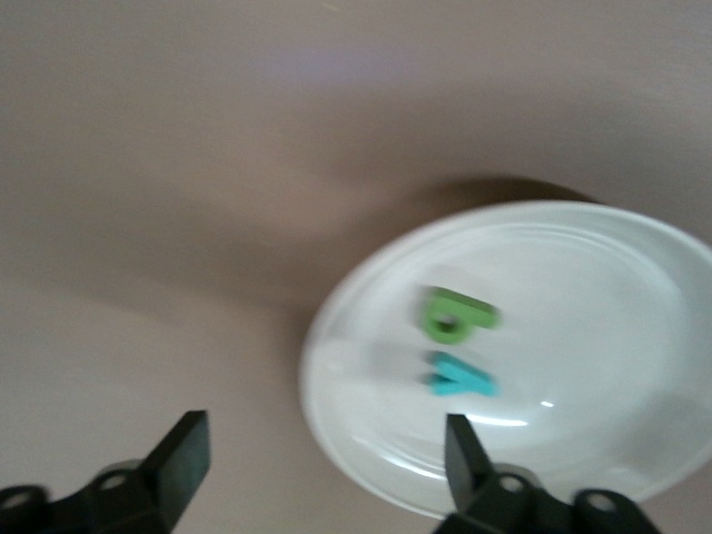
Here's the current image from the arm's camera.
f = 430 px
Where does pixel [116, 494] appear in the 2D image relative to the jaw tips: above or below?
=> Below
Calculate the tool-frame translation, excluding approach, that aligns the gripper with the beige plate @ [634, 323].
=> Right by 138 mm / up by 31 mm
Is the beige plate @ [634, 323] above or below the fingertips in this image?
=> Above
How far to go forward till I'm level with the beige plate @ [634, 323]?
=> 35 mm
